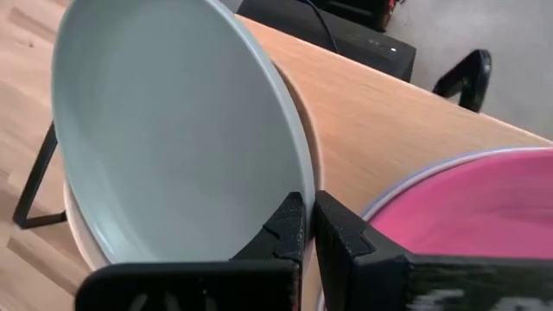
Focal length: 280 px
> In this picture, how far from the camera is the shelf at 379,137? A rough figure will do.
7 inches.
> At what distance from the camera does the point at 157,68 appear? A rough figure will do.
5 inches.
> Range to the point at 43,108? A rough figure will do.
17 inches.
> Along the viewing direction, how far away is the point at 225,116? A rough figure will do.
5 inches.
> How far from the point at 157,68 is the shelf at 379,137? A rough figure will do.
5 inches.
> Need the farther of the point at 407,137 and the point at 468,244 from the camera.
The point at 407,137.
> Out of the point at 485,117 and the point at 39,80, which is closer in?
The point at 485,117.
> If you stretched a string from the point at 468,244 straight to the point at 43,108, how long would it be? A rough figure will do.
22 inches.
